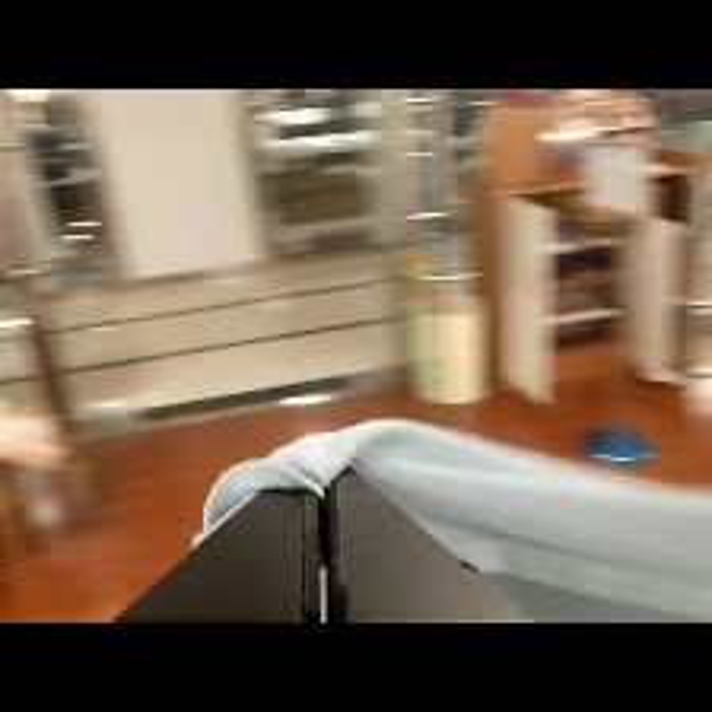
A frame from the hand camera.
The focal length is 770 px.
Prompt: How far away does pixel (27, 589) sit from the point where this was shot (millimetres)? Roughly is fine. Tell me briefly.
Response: The estimated depth of pixel (27, 589) from the camera is 1164 millimeters.

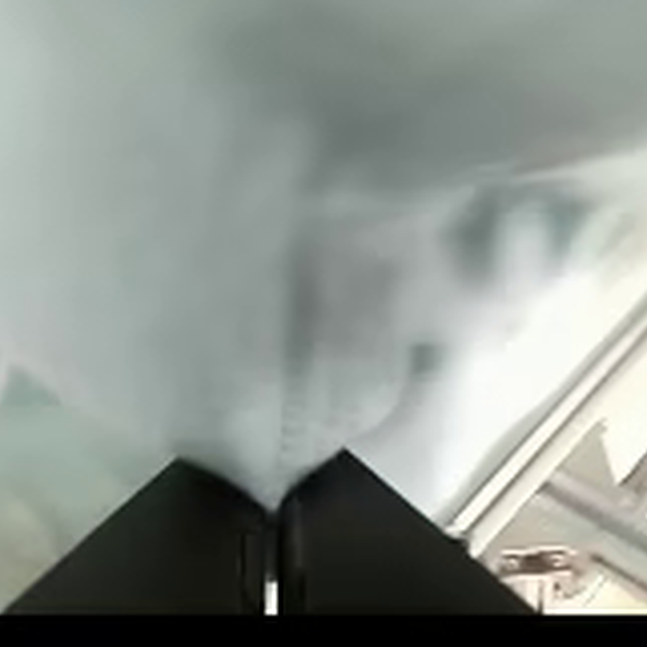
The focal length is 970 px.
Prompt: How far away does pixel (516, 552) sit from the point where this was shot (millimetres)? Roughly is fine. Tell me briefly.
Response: The estimated depth of pixel (516, 552) from the camera is 407 millimeters.

